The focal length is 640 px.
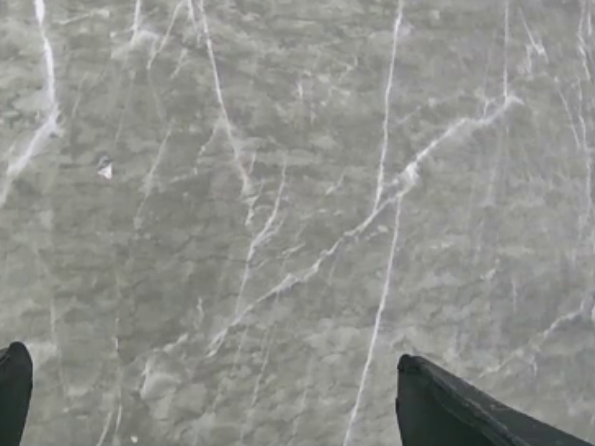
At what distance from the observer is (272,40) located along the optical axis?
0.465m

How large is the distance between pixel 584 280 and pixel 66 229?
438 millimetres

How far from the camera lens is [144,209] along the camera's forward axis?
0.387m

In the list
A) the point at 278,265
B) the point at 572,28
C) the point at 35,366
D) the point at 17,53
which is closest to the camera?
the point at 35,366

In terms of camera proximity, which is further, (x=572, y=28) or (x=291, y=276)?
(x=572, y=28)

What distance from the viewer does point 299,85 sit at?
0.468 meters

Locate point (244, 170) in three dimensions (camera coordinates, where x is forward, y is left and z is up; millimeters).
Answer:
(429, 36, 34)

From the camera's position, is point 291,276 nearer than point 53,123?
No

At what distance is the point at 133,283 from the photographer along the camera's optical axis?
372 millimetres

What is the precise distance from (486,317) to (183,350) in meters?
0.250

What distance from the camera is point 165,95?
1.352 feet

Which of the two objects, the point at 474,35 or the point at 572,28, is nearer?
the point at 474,35

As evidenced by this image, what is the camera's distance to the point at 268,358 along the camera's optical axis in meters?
0.405

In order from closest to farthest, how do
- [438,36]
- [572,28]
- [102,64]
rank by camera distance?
1. [102,64]
2. [438,36]
3. [572,28]

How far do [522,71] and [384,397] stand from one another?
1.060 feet

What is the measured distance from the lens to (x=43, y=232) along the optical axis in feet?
1.158

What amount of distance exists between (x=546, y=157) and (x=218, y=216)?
1.054 ft

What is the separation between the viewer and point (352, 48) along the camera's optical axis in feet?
1.643

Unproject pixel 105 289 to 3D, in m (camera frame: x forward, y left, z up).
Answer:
(0.363, 0.112, -0.039)

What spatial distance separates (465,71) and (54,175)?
351 mm

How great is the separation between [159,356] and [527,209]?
1.124ft

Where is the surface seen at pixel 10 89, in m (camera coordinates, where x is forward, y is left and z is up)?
(0.363, 0.166, 0.077)

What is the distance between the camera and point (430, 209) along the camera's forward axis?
503 mm
